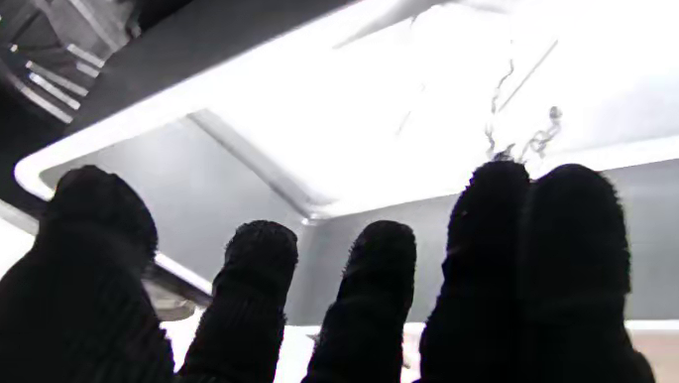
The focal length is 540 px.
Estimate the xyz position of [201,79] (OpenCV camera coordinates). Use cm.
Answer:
(-3.3, -2.6, 12.7)

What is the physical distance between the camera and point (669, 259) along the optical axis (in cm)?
19.5

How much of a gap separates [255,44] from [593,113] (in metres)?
0.143

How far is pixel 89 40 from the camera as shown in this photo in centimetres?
23.2

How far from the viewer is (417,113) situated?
226mm

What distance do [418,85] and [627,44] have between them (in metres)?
0.070

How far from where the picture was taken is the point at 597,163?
0.228 metres

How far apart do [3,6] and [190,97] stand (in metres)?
0.152

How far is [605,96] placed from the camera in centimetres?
19.8

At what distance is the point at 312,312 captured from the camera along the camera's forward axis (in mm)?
283

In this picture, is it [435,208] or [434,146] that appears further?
[435,208]

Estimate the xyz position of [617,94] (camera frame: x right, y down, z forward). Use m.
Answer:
(0.096, -0.034, 0.196)

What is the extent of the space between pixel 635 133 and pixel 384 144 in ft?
0.323

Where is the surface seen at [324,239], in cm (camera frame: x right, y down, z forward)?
(-0.9, 2.7, 30.5)

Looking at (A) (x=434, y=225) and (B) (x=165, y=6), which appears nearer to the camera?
(B) (x=165, y=6)

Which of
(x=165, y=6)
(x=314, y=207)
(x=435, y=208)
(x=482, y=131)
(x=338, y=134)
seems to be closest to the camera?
(x=165, y=6)

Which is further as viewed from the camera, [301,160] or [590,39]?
[301,160]

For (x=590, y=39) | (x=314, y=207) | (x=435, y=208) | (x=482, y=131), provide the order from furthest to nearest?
(x=314, y=207), (x=435, y=208), (x=482, y=131), (x=590, y=39)

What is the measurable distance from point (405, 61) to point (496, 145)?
0.192 ft

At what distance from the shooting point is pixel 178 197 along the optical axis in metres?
0.244

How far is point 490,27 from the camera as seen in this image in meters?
0.183

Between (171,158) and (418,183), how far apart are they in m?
0.118

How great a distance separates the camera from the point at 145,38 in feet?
0.668
